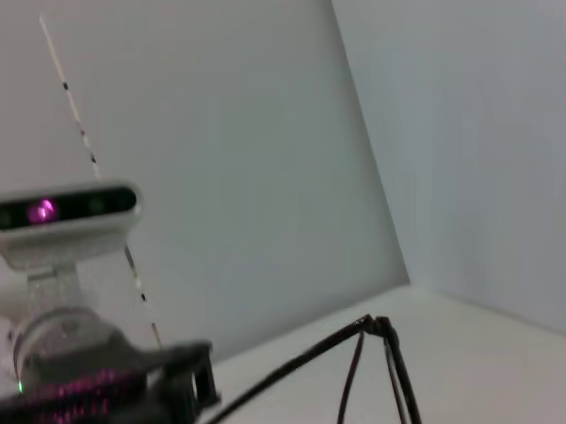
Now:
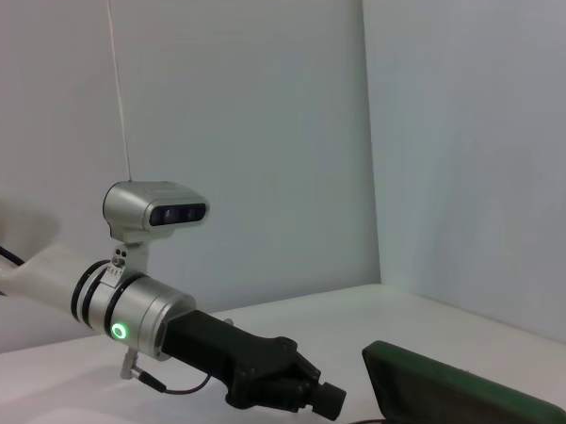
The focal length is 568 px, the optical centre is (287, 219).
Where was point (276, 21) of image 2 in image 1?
[248, 35]
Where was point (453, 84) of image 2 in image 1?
[450, 72]
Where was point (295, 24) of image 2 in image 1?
[269, 33]
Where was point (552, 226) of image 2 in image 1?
out of view
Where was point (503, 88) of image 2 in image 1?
[504, 72]
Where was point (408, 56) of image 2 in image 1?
[397, 44]
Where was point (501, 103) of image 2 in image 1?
[506, 89]
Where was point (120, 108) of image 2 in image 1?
[104, 170]
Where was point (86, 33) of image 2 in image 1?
[49, 103]
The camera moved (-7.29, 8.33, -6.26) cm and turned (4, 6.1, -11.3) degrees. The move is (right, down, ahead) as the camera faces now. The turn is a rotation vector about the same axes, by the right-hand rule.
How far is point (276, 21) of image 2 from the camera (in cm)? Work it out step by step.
Same point in image 1: (248, 35)
Lens distortion: small
Without the rotation = (248, 35) rotated by (-4, -6.1, 11.3) degrees = (221, 66)
Parallax in x = 221 - 276 = -55 px
Pixels from centre = 221 - 287 = -66 px
Depth = (focal length × move right - pixels from centre × move ahead) / parallax = (568 × (-7.29) - (-66) × (-6.26)) / (-55) = (-4140.72 - 413.16) / (-55) = -4553.88 / (-55) = 82.8 cm
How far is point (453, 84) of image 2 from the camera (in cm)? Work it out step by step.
Same point in image 1: (450, 72)
Lens distortion: small
Without the rotation = (450, 72) rotated by (-4, -6.1, 11.3) degrees = (405, 144)
Parallax in y = 144 - 84 = 60 px
Pixels from centre = 144 - 219 = -75 px
Depth = (focal length × move down - pixels from centre × move ahead) / parallax = (568 × 8.33 - (-75) × (-6.26)) / 60 = (4731.44 - 469.5) / 60 = 4261.94 / 60 = 71.0 cm
